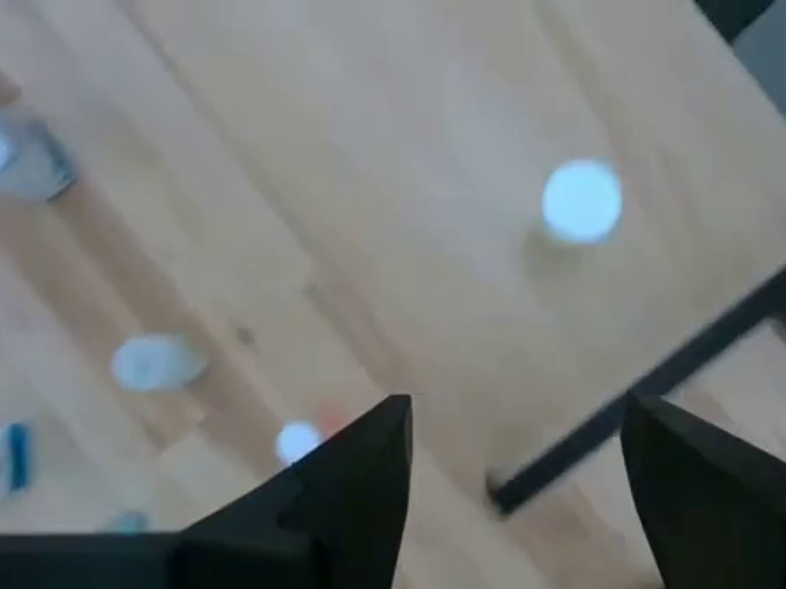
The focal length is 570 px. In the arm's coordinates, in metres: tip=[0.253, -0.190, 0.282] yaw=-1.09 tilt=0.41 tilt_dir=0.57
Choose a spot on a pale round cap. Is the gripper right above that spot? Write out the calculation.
Pale round cap: pixel (582, 201)
Spot straight below the gripper: (504, 382)
Error right in the picture ≈ 0.024 m
Error up in the picture ≈ 0.063 m
Picture right, in the arm's axes = (cos(yaw), sin(yaw)) = (cos(-1.09), sin(-1.09)) = (0.462, -0.887)
Picture up, in the arm's axes = (-sin(yaw), cos(yaw)) = (0.887, 0.462)
Move = error right × picture right + error up × picture up = 0.024 × (0.462, -0.887) + 0.063 × (0.887, 0.462) = (0.067, 0.008) m
Target = tip + move = (0.253, -0.190) + (0.067, 0.008) = (0.320, -0.182) m
Distance to move = √(0.067² + 0.008²) = 0.067 m
Lined up (within 0.02 m)? 0.067 ≥ 0.02, so no
